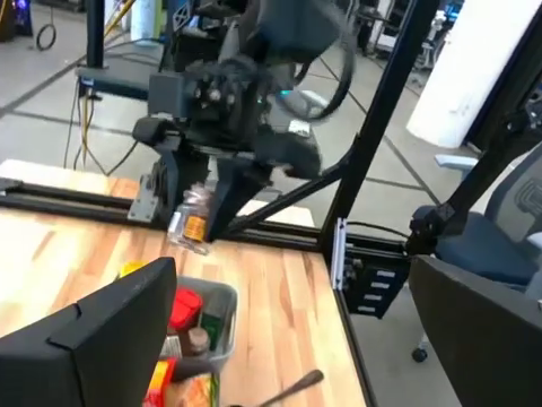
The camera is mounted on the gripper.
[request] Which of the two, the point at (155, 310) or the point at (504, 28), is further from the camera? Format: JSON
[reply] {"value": "point at (504, 28)"}
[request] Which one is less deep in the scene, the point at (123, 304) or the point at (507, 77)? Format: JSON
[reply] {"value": "point at (123, 304)"}
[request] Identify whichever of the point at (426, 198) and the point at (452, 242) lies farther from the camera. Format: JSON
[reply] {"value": "point at (426, 198)"}
